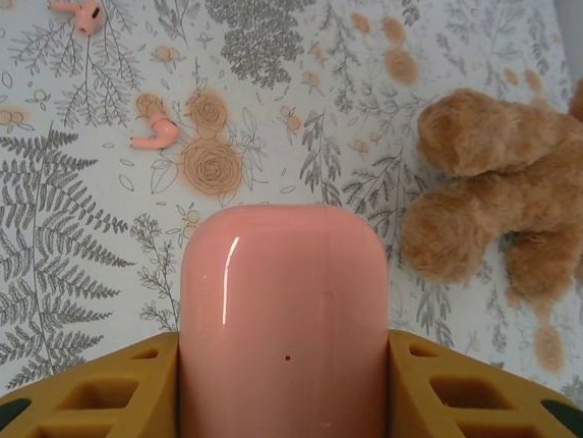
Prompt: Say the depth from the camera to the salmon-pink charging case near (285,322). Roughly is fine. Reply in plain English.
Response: About 8 centimetres.

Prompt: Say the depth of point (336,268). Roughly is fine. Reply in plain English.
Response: 8 centimetres.

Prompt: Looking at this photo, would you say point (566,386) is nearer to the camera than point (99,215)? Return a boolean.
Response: false

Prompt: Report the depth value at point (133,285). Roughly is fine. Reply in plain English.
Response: 24 centimetres.

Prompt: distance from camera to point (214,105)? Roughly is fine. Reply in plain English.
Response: About 29 centimetres from the camera.

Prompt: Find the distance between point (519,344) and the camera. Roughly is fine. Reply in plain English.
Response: I'd say 36 centimetres.

